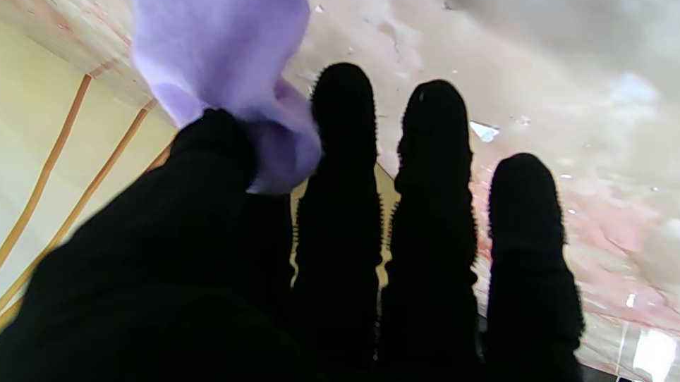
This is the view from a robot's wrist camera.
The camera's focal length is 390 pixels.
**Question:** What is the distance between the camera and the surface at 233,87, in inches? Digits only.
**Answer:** 3.7

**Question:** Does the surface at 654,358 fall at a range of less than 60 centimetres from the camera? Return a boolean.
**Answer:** true

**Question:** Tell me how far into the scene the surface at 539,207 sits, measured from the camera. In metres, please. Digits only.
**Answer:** 0.112

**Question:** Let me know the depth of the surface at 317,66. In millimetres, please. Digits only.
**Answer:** 185

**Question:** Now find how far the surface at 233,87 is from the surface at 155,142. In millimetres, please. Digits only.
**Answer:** 553

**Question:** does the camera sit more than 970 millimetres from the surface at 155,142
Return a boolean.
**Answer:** false

